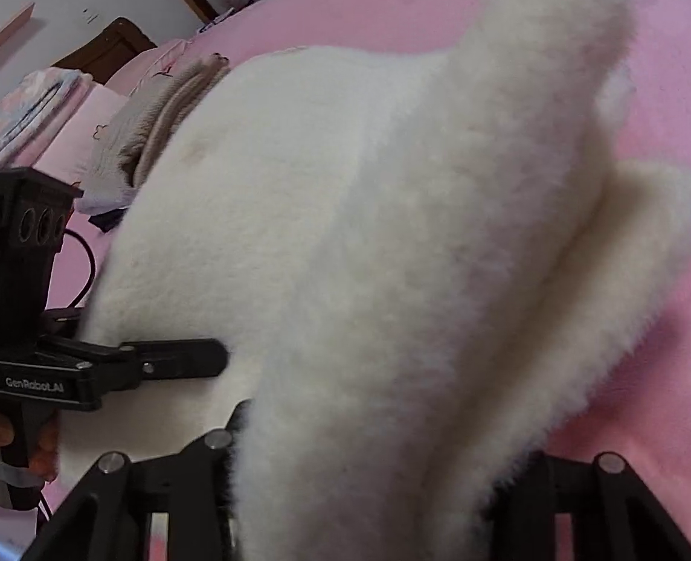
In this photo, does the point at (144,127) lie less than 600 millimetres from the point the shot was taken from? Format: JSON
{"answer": true}

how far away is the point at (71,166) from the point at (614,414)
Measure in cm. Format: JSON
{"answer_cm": 122.3}

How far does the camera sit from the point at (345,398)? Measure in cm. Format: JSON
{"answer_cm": 5.9}

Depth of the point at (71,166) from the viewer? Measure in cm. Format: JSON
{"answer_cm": 82.6}

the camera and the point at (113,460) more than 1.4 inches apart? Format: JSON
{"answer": true}

